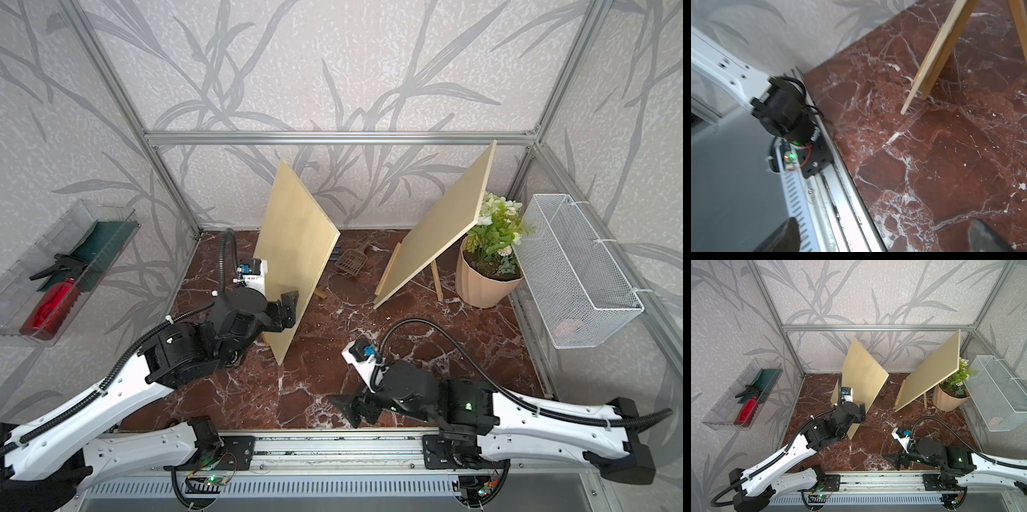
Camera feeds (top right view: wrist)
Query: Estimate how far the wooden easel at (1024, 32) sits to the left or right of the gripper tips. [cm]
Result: right 22.7cm
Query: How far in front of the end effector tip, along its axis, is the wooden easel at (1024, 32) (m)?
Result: 0.265m
